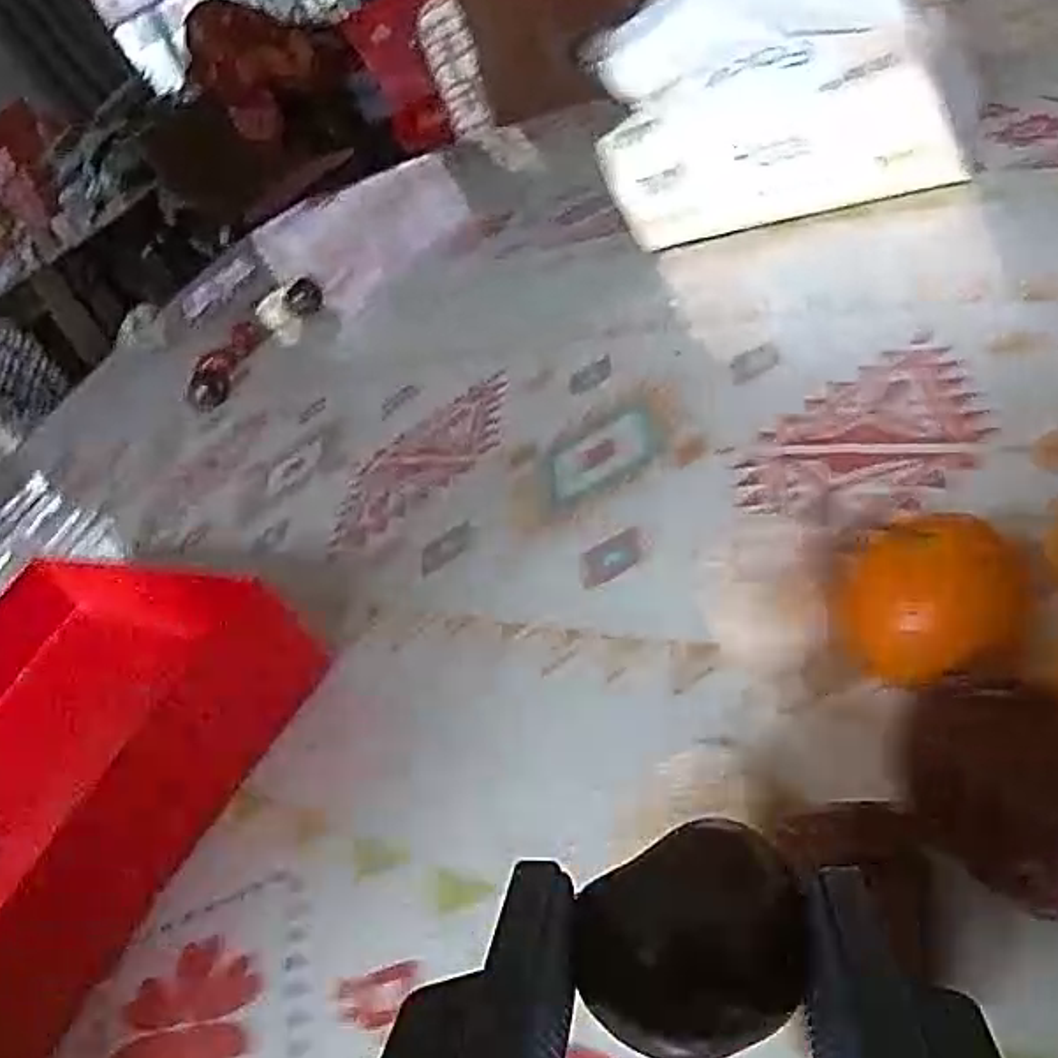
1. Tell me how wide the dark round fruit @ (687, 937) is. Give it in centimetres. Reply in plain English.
The estimated width of the dark round fruit @ (687, 937) is 2.7 centimetres.
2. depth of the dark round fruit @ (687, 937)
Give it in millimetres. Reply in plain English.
From the viewpoint of this photo, the dark round fruit @ (687, 937) is 110 millimetres away.
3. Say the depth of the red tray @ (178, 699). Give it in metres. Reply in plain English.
The red tray @ (178, 699) is at a depth of 0.273 metres.
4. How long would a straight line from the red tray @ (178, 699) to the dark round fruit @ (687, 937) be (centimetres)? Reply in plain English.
The straight-line distance between the red tray @ (178, 699) and the dark round fruit @ (687, 937) is 21.3 centimetres.
